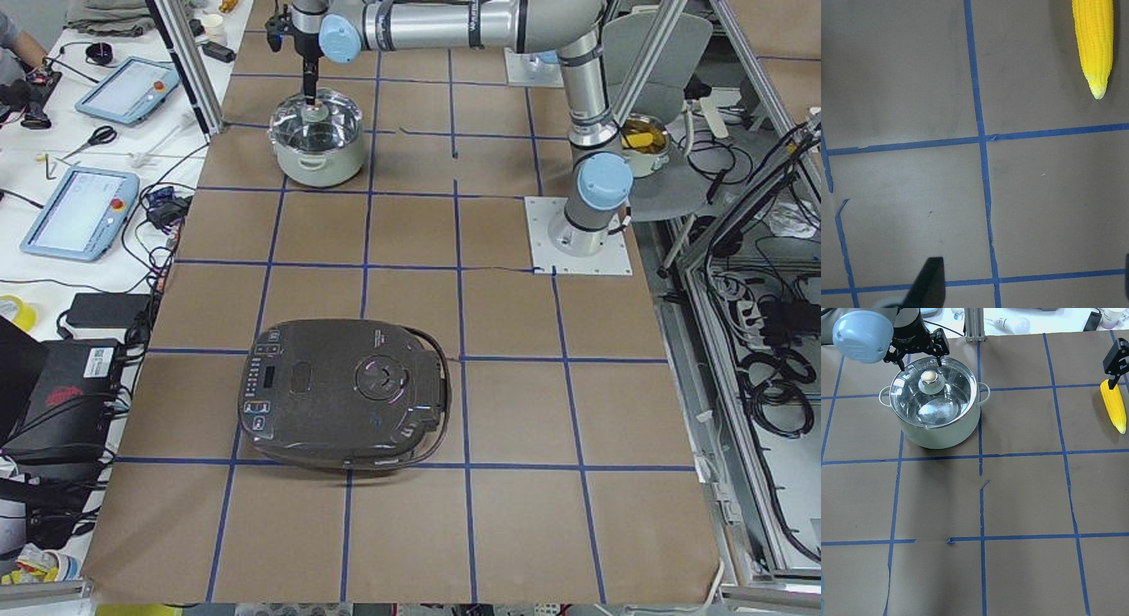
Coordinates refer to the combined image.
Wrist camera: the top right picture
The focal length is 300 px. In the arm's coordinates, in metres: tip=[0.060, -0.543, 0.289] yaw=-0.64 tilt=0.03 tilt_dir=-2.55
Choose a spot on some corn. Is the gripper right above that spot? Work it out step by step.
Corn: at (1095, 38)
Going straight down, the gripper lands at: (1022, 167)
Gap right in the picture ≈ 0.095 m
Gap up in the picture ≈ 0.173 m
Picture right, in the arm's axes = (cos(yaw), sin(yaw)) = (cos(-0.64), sin(-0.64)) = (0.802, -0.597)
Picture up, in the arm's axes = (-sin(yaw), cos(yaw)) = (0.597, 0.802)
Move = gap right × picture right + gap up × picture up = 0.095 × (0.802, -0.597) + 0.173 × (0.597, 0.802) = (0.179, 0.082) m
New position = tip + move = (0.060, -0.543) + (0.179, 0.082) = (0.239, -0.461) m
Length of the move = √(0.179² + 0.082²) = 0.197 m
Lined up (within 0.02 m)? 0.197 ≥ 0.02, so no
